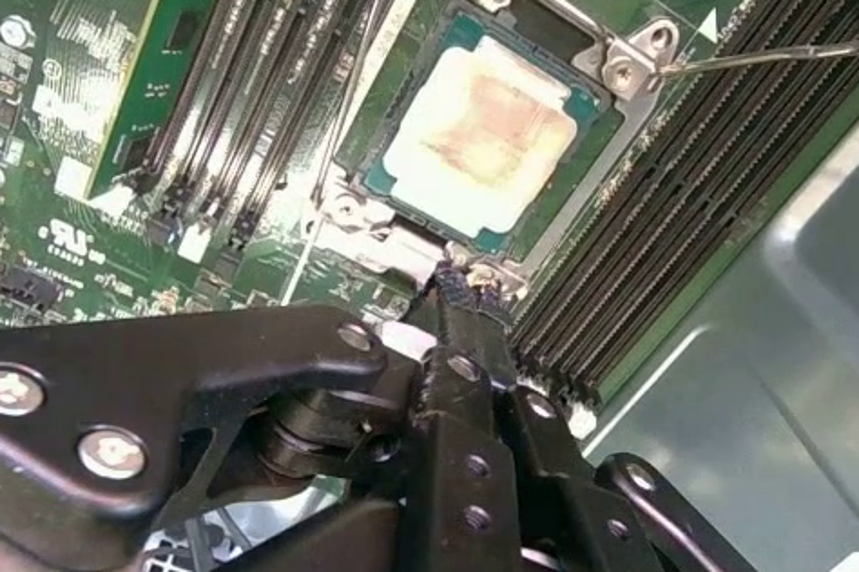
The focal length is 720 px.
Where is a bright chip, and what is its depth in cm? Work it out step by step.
Pixel: (486, 134)
Opposite edges: (433, 218), (528, 64)
Size in the image = √((528 − 433)² + (218 − 64)²) = 181 px
Physical size ≈ 4.8 cm
Distance = focal length × physical size / size in the image = 720 × 4.8 / 181 = 19.1 cm
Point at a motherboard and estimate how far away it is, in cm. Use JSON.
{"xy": [124, 122], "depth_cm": 17.2}
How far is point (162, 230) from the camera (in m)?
0.200
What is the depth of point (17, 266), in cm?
22.5
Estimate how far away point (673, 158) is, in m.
0.207
